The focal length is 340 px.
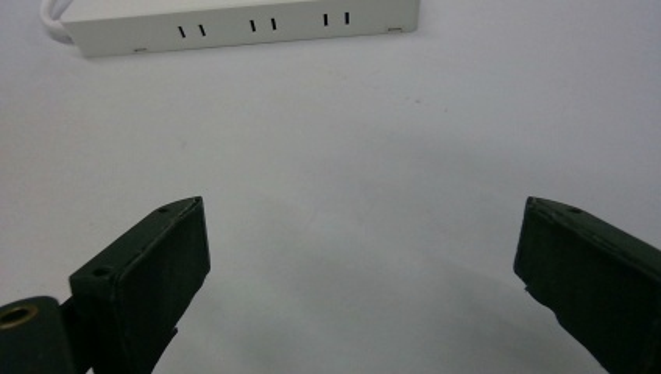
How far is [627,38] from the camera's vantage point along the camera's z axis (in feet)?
0.613

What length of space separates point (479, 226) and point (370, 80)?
0.097m

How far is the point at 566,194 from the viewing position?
5.23 inches

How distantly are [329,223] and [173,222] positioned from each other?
0.068 metres

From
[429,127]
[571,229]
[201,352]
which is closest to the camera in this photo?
[571,229]

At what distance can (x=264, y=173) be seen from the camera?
0.149 meters

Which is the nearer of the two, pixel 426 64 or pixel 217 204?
pixel 217 204

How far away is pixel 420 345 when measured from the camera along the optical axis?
0.106 m

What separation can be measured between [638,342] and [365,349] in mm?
67

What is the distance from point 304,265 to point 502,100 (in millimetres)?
125

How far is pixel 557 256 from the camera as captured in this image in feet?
0.250

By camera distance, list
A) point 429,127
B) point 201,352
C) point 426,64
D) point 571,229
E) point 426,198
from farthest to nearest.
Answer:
point 426,64
point 429,127
point 426,198
point 201,352
point 571,229

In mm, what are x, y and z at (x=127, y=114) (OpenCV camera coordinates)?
(-108, -39, 180)

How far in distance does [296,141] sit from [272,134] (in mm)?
13

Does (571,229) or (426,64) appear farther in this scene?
(426,64)

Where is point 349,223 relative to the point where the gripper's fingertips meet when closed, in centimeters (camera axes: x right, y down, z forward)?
(-0.1, 0.8, 2.0)

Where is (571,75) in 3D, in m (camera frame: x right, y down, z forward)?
(0.124, -0.057, 0.173)

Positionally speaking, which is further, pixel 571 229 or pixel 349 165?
pixel 349 165

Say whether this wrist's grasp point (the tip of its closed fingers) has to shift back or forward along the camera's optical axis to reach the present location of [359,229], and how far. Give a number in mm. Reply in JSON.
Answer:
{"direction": "forward", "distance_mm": 18}

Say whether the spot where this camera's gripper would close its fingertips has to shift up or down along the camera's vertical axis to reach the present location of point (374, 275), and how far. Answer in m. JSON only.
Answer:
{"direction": "down", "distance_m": 0.025}

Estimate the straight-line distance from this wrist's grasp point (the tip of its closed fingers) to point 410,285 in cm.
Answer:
3.4

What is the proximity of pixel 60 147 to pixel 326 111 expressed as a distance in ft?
0.443

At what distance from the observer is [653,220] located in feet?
0.407

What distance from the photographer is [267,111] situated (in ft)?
0.568

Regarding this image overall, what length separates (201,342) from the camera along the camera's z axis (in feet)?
0.363

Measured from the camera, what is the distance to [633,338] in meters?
0.061

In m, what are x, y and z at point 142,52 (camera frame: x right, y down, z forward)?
(-0.118, -0.085, 0.212)
